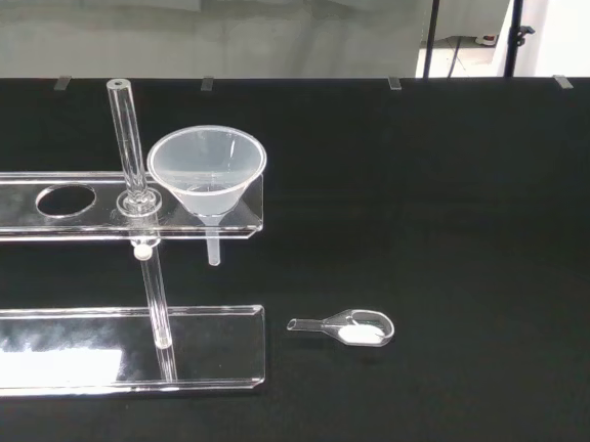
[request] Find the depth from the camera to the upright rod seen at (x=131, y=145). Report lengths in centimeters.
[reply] ~46.0 centimeters
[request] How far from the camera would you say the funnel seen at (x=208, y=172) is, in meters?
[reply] ~0.511 meters
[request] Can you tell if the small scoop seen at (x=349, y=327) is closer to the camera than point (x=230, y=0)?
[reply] yes
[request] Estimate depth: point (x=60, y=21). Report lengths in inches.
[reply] ~54.3 inches
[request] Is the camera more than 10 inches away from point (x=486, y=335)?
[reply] yes
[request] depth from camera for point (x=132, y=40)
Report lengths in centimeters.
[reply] ~141.7 centimeters
